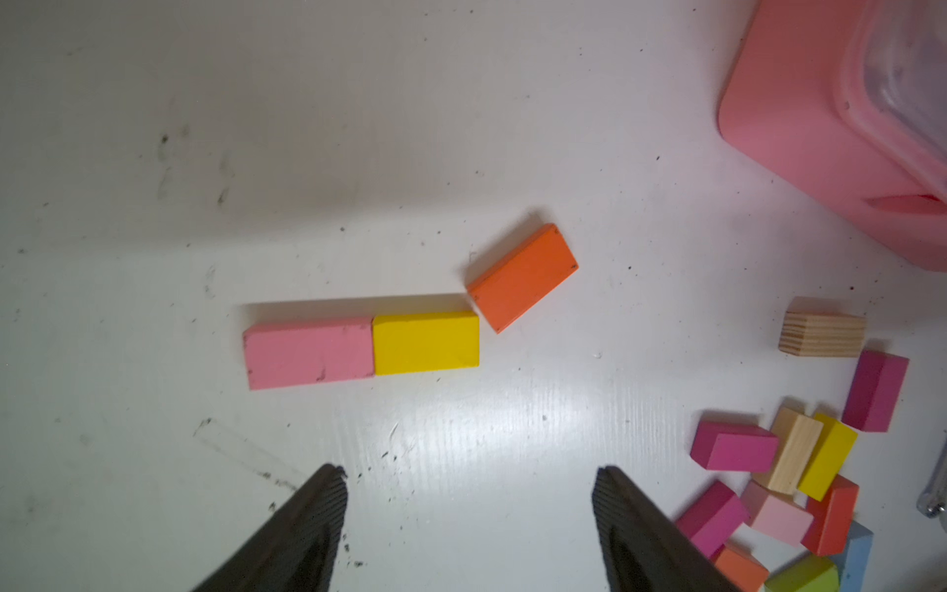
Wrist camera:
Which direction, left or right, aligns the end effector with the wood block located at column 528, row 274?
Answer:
right
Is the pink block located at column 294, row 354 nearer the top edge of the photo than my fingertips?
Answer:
yes
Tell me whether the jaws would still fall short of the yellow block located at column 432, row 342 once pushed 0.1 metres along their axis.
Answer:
no
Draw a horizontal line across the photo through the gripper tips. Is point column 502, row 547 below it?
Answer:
yes
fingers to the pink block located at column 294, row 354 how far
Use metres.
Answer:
~0.114 metres
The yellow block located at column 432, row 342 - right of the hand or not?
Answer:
no
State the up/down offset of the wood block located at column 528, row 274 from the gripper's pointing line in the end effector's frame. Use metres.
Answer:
up: 0.014 metres
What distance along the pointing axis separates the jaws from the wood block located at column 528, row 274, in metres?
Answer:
~0.106 metres
